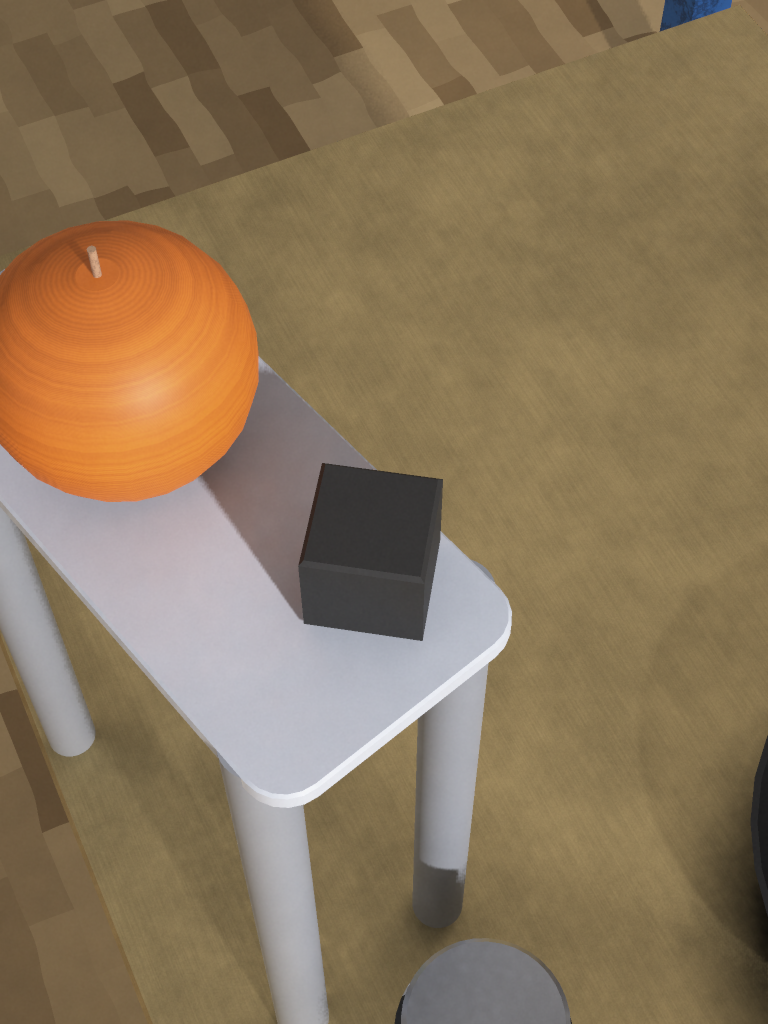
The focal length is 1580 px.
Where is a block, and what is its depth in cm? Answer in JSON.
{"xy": [371, 551], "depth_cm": 43.5}
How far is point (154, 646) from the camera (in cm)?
45.9
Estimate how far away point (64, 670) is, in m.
0.68
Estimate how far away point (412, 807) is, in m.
0.73
